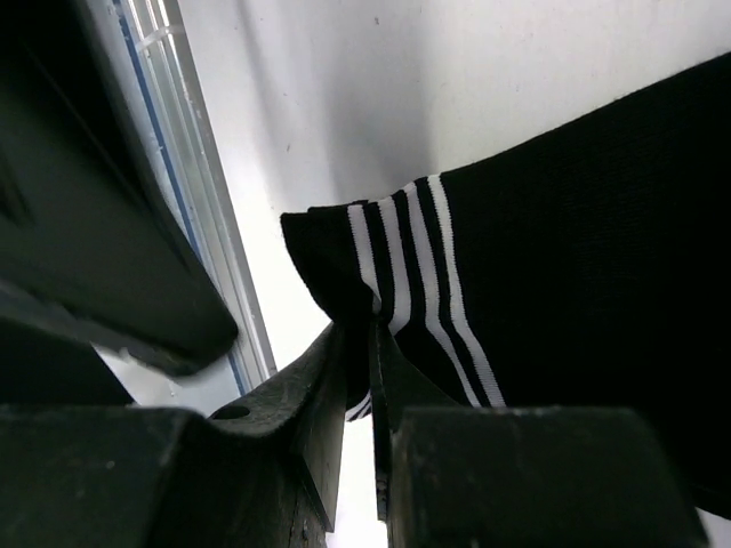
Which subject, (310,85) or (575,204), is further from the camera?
(310,85)

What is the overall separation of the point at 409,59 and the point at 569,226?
2.28 inches

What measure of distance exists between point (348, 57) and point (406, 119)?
28mm

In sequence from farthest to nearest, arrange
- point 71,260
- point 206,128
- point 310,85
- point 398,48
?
point 206,128
point 310,85
point 398,48
point 71,260

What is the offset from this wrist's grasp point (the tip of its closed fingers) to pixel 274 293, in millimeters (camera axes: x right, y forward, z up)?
(-49, 94, 7)

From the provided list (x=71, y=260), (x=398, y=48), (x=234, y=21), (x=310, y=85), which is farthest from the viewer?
(x=234, y=21)

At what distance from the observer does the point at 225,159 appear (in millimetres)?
229

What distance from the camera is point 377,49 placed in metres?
0.119

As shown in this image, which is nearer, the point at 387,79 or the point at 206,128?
the point at 387,79

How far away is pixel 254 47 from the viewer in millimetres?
167

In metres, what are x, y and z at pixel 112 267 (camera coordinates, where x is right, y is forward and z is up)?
(-0.040, 0.068, 0.001)

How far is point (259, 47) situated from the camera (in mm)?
164

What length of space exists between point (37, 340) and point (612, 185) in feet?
0.390

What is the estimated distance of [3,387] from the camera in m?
0.085

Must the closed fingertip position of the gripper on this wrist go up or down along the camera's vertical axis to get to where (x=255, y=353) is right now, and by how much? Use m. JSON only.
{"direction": "down", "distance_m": 0.038}

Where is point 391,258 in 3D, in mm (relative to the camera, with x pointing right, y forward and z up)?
(5, 129, 4)

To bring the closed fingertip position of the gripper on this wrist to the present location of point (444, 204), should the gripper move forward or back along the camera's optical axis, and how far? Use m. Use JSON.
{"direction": "back", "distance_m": 0.037}

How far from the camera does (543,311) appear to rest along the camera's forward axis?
3.96 inches

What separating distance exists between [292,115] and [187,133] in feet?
0.382

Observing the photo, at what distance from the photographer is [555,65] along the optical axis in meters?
0.085

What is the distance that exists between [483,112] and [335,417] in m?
0.084

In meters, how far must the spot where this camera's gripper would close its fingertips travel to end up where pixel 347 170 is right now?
0.052

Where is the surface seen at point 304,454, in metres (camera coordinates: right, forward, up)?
(-0.013, 0.081, -0.033)

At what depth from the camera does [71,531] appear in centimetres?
3.0

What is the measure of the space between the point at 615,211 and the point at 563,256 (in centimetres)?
1.4

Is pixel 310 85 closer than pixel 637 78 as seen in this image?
No

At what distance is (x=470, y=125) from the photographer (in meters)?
0.105
